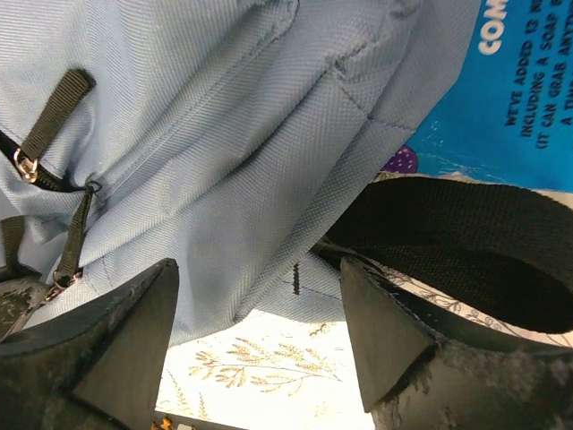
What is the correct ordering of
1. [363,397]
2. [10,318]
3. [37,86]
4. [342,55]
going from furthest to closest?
[10,318] > [37,86] > [363,397] > [342,55]

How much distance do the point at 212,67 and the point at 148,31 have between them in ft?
0.069

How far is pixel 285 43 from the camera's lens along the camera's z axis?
0.112 metres

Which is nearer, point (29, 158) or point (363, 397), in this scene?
point (363, 397)

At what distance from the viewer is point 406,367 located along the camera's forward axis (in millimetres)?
85

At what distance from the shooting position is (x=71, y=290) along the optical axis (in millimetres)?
182

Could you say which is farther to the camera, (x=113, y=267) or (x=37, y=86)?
(x=113, y=267)

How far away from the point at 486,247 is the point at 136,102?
0.122 metres

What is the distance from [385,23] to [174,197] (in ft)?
0.299

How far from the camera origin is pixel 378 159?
12.4cm

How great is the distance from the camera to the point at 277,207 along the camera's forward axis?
0.126 m

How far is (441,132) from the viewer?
0.132 m

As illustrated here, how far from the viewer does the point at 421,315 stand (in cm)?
9.1

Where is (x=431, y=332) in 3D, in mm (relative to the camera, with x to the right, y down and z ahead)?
(29, 24, 79)

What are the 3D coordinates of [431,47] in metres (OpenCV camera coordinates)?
(0.041, -0.047, 0.113)

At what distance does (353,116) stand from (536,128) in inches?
2.27

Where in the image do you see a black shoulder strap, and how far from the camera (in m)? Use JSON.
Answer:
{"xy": [487, 242], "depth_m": 0.124}

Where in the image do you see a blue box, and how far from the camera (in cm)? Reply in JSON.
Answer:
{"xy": [557, 90], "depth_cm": 11.8}

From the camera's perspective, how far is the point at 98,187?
0.164 m
